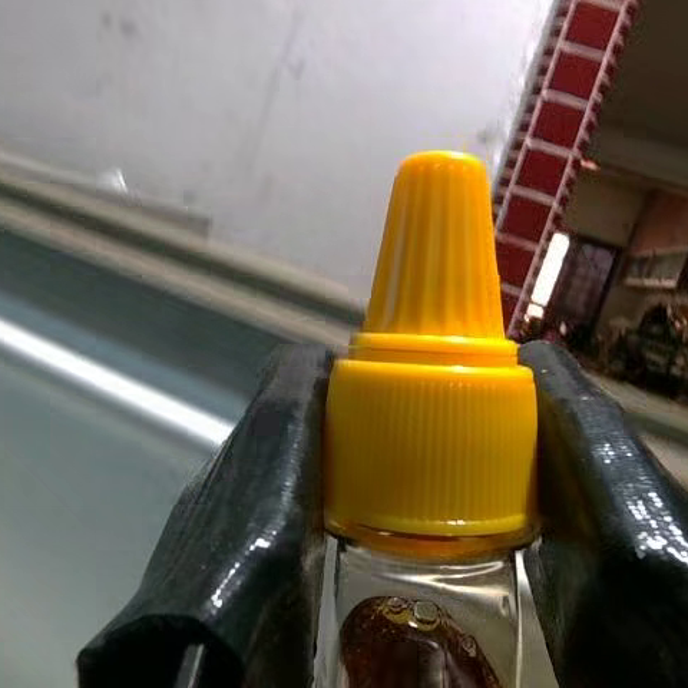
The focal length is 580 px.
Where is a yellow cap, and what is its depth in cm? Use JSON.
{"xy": [430, 437], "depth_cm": 6.9}
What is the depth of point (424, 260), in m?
0.073
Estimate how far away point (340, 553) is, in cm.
7.7
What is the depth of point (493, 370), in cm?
7.1
